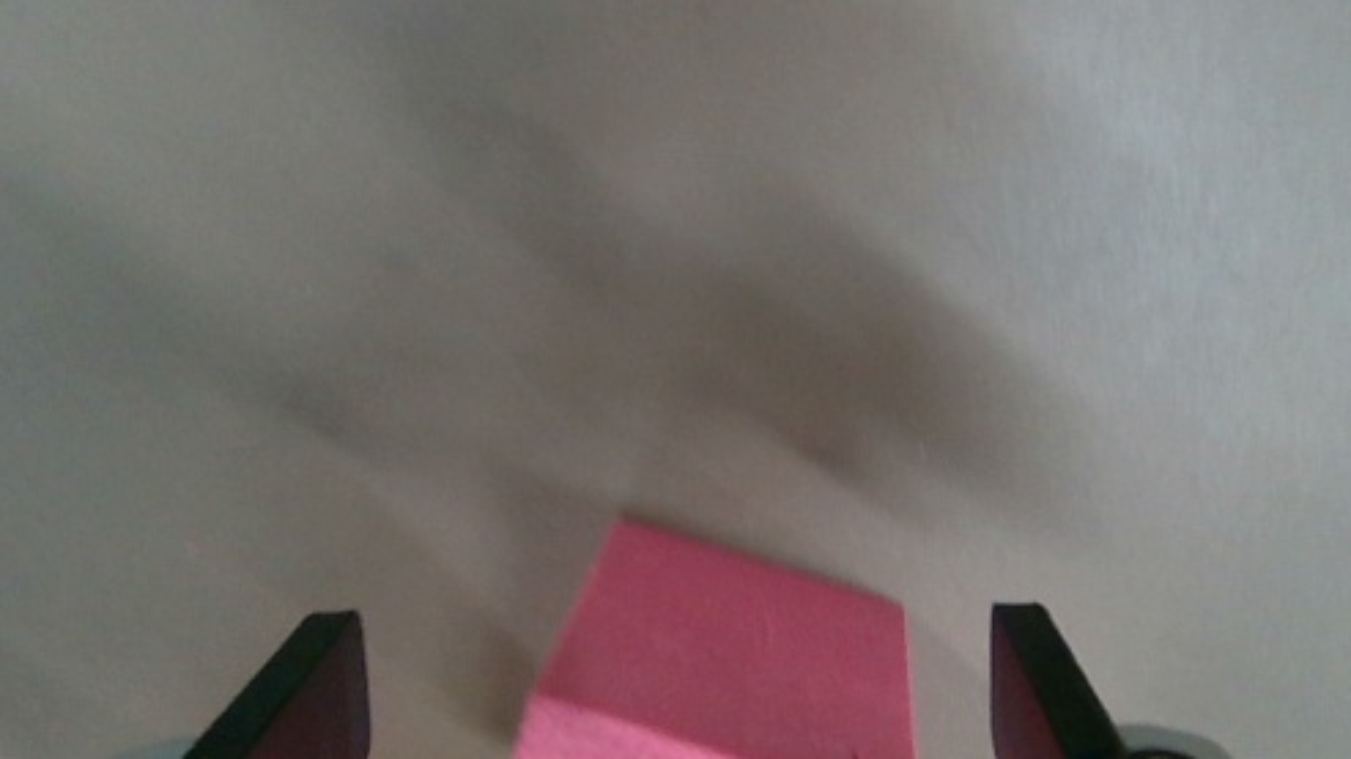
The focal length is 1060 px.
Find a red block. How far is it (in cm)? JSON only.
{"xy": [716, 743], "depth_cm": 16.5}
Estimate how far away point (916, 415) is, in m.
0.20
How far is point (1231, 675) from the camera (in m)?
0.20
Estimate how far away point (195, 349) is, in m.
0.21
